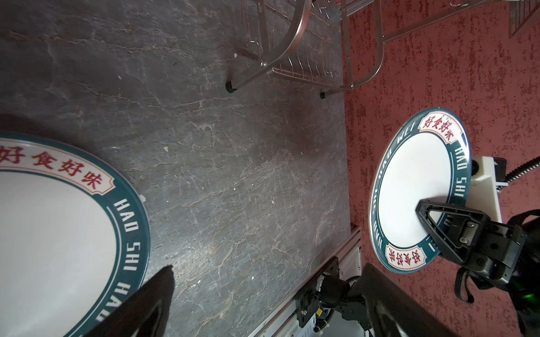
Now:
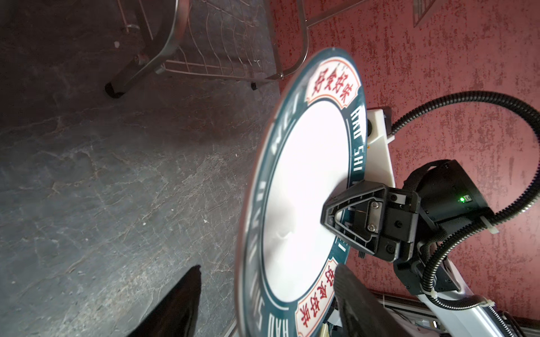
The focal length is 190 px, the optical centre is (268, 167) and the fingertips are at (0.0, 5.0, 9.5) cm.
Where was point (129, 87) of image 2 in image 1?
[242, 85]
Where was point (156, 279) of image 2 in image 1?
[235, 235]
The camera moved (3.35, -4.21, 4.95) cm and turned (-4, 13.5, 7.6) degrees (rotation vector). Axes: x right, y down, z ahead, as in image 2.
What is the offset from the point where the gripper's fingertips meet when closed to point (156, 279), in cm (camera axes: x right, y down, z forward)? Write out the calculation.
In image 1: (235, 235)
Lens distortion: small
With the camera's turn undone = (235, 235) rotated by (4, -13.5, -7.6) degrees = (197, 231)
Disparity in y = 231 - 279 = -48 px
Pixels from centre = 231 - 167 = 64 px
Depth = (focal length · move down - pixels from centre · move ahead) / disparity = (190 · (-4.21) - 64 · 4.95) / (-48) = (-799.9 - 316.8) / (-48) = -1116.7 / (-48) = 23.3 cm
Right of the camera ≈ -13.7 cm
Down from the camera ≈ 13.0 cm
From the fingertips = (right, down, depth) - fingertips = (-13.7, 13.0, 23.3) - (0.0, 5.0, 9.5) = (-13.7, 8.0, 13.8) cm
If I closed now, would that point be between the fingertips? no
